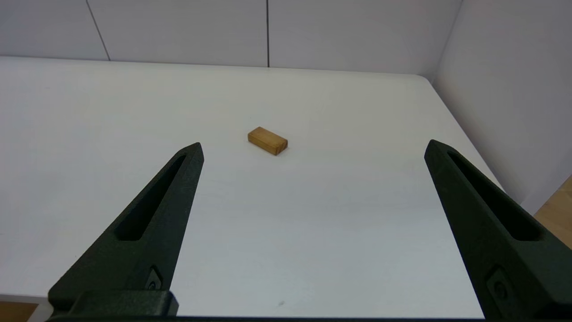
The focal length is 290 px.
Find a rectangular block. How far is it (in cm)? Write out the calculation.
Pixel: (262, 137)
Edges: (250, 132), (284, 149)
Span in pixels = sqrt((284 - 250)^2 + (149 - 132)^2) = 38 px
Real span ≈ 6.0 cm
Distance from the camera = focal length * real span / span in pixels = 290 * 6.0 / 38 = 45.8 cm
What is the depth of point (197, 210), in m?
0.36
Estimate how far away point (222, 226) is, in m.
0.34
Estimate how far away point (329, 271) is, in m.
0.30
